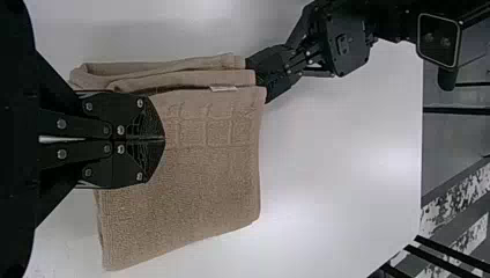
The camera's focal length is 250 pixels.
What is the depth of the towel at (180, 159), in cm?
26.2
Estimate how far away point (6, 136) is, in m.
0.089
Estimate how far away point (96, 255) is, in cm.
26.0
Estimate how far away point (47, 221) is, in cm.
23.8
